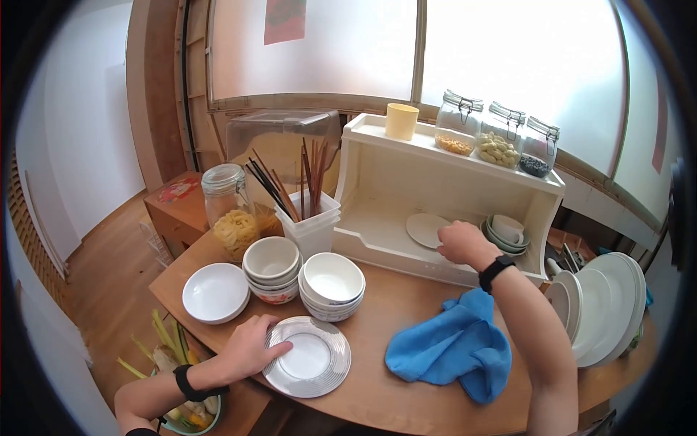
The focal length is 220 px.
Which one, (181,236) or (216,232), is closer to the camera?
(216,232)

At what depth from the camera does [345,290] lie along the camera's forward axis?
375mm

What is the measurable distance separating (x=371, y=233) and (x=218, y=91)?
2.992 ft

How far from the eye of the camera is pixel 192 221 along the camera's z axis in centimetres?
73.6

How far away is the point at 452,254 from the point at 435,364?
0.637 feet

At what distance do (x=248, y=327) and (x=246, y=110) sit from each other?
74.5cm

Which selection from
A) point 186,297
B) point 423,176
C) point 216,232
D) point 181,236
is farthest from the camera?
point 181,236

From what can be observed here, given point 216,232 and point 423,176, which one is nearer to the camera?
point 216,232

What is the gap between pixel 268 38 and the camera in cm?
56.9

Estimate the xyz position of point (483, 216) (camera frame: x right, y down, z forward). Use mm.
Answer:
(427, 2, 598)

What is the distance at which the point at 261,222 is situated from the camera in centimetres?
53.3

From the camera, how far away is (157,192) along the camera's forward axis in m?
0.89

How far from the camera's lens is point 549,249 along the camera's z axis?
499 millimetres

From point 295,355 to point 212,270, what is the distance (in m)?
0.24

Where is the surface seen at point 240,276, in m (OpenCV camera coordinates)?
(-0.214, 0.124, 0.405)

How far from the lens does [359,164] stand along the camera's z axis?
2.143 ft

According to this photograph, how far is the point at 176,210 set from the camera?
2.576ft

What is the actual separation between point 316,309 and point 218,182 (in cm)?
30.8

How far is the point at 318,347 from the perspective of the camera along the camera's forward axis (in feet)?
1.07

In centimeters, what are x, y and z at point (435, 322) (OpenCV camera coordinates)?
(15.0, 18.0, 32.4)

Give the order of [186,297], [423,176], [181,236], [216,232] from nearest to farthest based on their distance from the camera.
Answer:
1. [186,297]
2. [216,232]
3. [423,176]
4. [181,236]

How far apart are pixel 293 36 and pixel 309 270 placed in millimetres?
715
